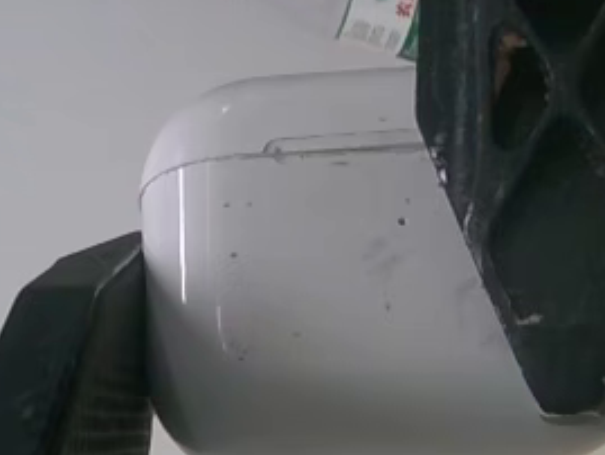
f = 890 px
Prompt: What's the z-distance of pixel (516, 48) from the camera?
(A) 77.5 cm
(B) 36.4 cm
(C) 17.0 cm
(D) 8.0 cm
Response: D

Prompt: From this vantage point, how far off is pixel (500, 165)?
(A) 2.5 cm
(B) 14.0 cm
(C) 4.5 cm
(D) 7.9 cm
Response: D

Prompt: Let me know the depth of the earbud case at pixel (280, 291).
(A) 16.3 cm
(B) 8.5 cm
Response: B

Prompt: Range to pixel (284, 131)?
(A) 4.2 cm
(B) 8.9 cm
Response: B

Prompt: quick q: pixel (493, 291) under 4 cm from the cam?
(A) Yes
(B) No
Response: B

